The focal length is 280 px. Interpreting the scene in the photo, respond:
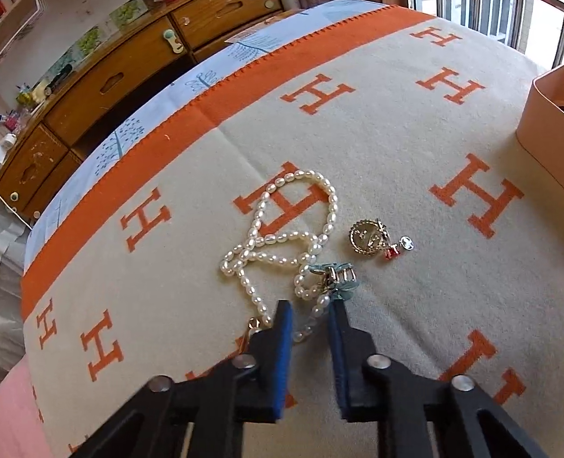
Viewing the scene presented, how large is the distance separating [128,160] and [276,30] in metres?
0.264

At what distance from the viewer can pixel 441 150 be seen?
14.9 cm

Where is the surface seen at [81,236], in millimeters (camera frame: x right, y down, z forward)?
(-207, 5, 229)

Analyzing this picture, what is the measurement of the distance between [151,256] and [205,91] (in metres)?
0.190

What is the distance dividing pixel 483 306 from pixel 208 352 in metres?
0.145

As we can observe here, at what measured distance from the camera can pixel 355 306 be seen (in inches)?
4.93

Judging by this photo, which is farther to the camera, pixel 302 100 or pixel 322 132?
pixel 302 100

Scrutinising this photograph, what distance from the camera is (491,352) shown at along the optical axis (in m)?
0.091

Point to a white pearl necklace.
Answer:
(282, 232)

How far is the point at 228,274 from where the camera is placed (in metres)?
0.152

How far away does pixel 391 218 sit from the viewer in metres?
0.140

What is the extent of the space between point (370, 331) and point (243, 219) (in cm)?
9.9

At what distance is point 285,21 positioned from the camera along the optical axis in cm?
33.2

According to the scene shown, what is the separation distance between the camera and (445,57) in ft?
0.638

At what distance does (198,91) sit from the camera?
283 mm

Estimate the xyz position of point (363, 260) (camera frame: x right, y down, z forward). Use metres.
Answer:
(0.041, 0.016, 0.134)

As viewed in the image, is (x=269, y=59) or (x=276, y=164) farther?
(x=269, y=59)

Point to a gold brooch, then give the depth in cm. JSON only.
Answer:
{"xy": [370, 237], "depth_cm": 13.4}
